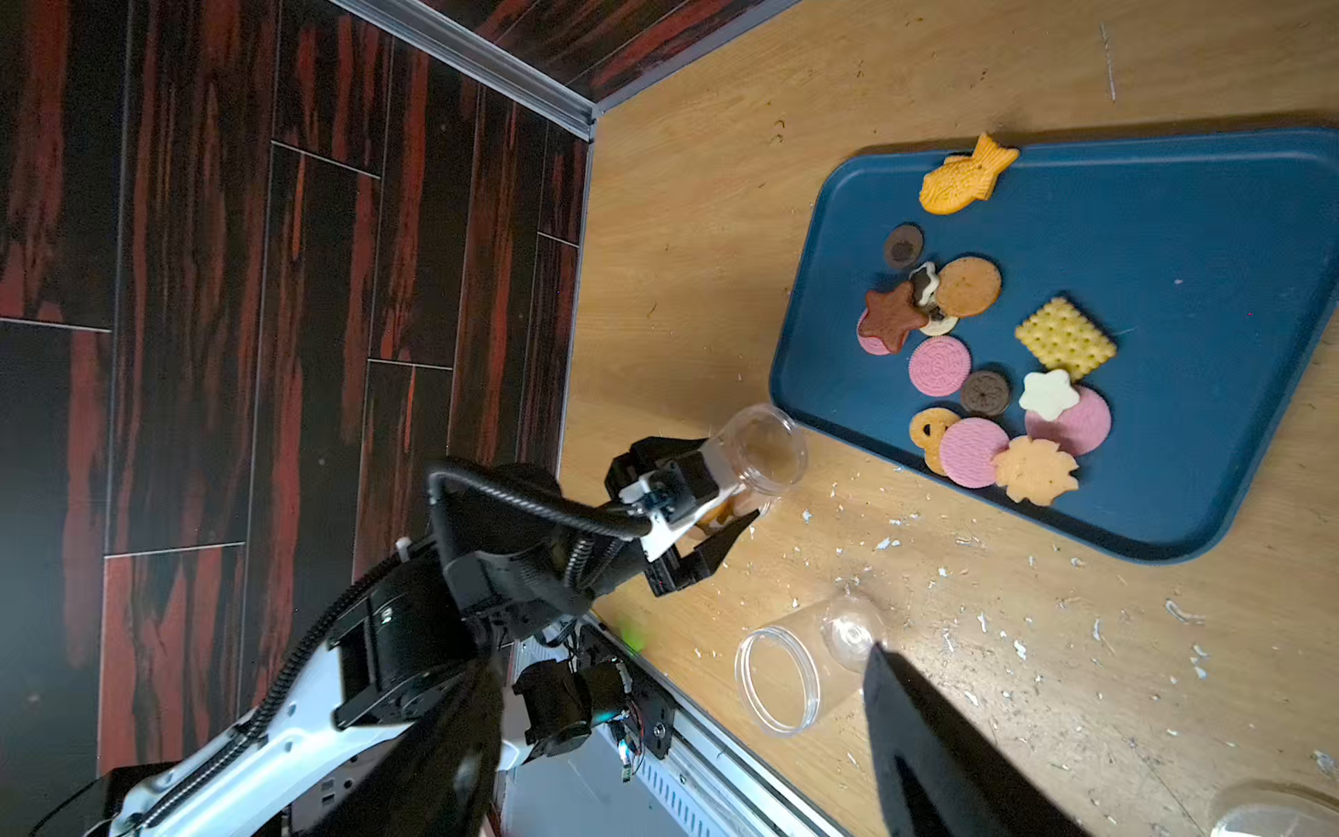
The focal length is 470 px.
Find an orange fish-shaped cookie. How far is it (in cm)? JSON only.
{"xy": [959, 184], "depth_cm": 33.3}
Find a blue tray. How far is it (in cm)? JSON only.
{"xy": [1183, 234], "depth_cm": 26.3}
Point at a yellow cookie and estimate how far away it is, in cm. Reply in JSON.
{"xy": [1071, 347], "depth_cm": 29.2}
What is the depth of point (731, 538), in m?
0.36
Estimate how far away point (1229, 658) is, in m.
0.25
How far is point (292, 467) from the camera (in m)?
0.61
